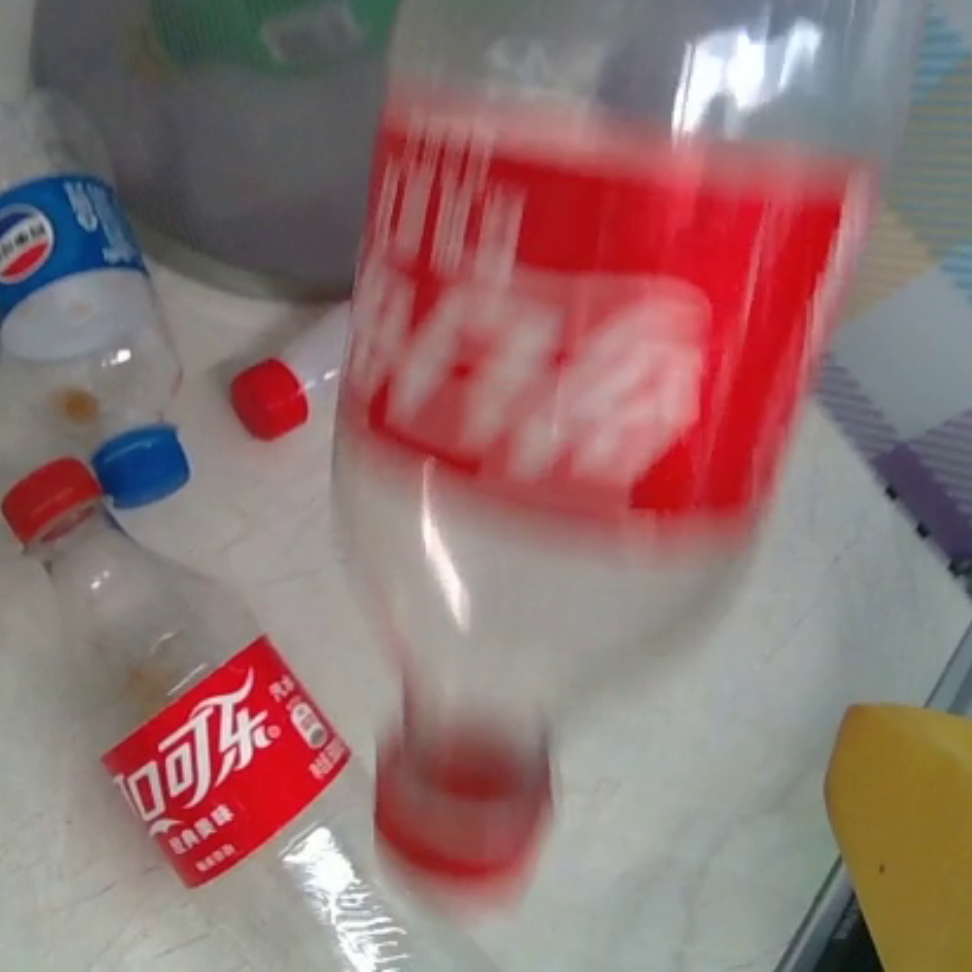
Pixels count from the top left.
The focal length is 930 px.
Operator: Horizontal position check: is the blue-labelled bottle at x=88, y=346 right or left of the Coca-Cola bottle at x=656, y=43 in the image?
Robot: left
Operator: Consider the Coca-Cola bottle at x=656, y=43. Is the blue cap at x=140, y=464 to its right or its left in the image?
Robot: left
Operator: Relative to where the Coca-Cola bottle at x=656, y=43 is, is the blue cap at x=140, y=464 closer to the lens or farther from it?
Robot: farther
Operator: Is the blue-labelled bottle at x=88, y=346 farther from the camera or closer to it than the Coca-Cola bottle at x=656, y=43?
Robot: farther
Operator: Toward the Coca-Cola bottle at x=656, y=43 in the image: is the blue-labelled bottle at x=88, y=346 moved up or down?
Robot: up
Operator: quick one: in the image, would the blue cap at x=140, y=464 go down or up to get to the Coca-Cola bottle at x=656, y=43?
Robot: up
